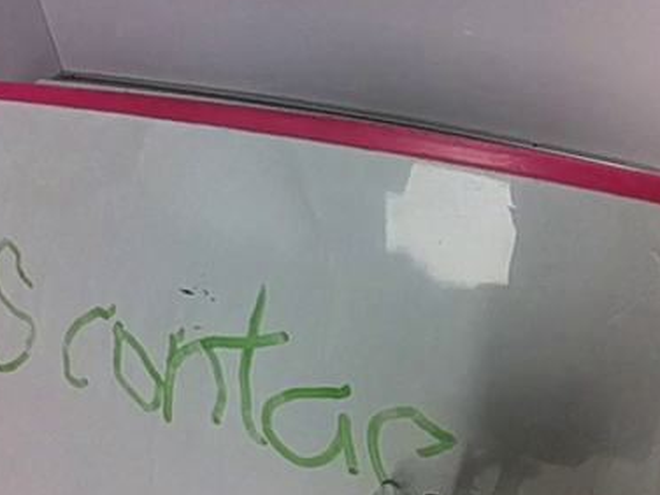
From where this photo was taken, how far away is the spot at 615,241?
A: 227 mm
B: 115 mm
B
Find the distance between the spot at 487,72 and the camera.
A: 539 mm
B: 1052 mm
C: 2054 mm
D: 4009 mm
A
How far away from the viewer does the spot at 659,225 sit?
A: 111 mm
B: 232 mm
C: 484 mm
A
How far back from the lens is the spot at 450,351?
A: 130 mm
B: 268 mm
A
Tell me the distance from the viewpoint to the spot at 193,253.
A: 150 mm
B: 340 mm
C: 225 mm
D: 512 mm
A
